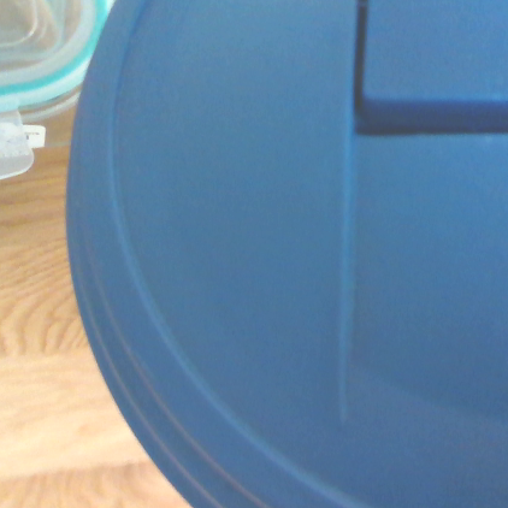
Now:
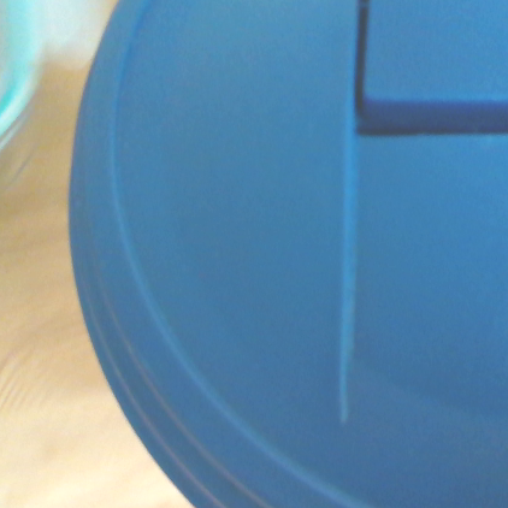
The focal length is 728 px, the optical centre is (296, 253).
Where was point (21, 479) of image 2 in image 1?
[95, 415]
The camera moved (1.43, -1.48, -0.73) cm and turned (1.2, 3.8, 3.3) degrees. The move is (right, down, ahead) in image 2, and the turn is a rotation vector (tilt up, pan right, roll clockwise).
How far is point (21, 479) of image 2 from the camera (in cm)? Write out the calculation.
Match in image 1: (95, 415)
Lens distortion: small
With the camera's turn undone = (95, 415) rotated by (-1.2, -3.8, -3.3) degrees = (51, 448)
Parallax in y = 448 - 479 = -31 px
Pixels from centre = 448 - 253 = 195 px
Depth = (focal length * move down - pixels from centre * move ahead) / parallax = (728 * (-1.48) - 195 * (-0.73)) / (-31) = (-1077.44 - (-142.35)) / (-31) = -935.09 / (-31) = 30.2 cm
